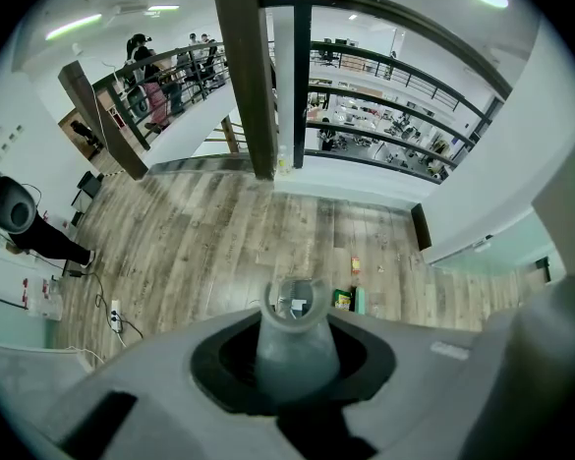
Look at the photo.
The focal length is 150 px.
camera depth of point (147, 196) ... 108 centimeters.
camera depth of point (169, 271) ... 78 centimeters.
camera depth of point (235, 256) ... 83 centimeters.
camera depth of point (373, 182) ... 96 centimeters.
camera depth of point (321, 256) ... 83 centimeters.
